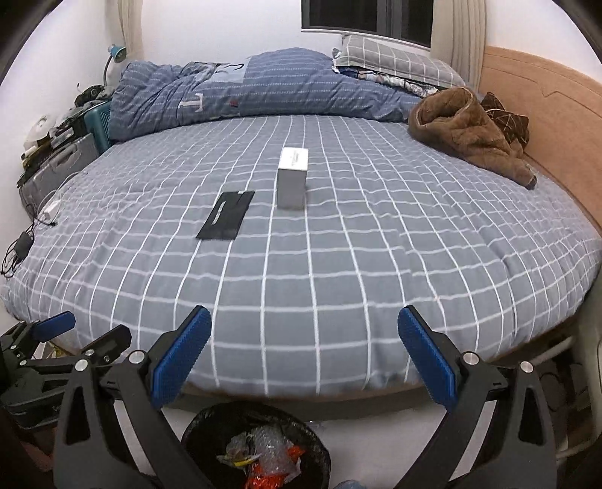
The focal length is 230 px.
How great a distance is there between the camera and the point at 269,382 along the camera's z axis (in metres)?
0.188

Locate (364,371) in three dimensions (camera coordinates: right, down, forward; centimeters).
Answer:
(5.4, 12.1, 19.3)

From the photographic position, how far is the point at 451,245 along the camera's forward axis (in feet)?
0.933

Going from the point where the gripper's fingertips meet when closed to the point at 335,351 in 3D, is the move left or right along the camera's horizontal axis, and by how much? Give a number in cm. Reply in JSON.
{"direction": "right", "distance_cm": 2.4}

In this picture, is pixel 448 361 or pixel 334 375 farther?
pixel 334 375

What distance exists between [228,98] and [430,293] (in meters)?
0.955

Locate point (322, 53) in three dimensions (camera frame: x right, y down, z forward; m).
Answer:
(0.071, -0.896, 0.812)

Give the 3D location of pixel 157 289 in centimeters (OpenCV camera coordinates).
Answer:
(-17.1, 5.1, 22.3)

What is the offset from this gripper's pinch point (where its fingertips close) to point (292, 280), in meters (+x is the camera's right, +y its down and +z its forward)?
(-0.016, -0.001, 0.104)

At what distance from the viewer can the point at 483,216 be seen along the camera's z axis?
1.092ft

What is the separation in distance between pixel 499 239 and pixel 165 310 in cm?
48.1

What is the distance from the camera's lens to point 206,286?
0.229 meters

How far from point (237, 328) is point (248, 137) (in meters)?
0.607

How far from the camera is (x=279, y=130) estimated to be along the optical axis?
2.236 feet

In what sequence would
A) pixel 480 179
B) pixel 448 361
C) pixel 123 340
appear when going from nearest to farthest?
1. pixel 448 361
2. pixel 123 340
3. pixel 480 179

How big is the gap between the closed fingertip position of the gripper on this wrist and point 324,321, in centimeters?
8.5

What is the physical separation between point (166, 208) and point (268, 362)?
0.306m

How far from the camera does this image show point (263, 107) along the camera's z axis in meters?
0.808

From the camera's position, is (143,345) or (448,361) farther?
(143,345)

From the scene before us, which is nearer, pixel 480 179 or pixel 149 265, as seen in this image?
pixel 149 265

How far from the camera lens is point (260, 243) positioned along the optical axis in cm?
28.0

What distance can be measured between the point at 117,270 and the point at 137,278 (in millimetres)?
46

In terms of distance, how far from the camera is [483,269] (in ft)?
0.811

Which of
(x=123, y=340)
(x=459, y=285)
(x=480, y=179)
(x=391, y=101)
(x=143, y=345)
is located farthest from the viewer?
(x=391, y=101)

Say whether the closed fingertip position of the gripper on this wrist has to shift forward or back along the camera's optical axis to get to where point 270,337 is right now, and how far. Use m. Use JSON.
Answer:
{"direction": "forward", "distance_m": 0.067}

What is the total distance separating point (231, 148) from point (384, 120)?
644 mm

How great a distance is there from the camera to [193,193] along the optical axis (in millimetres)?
373
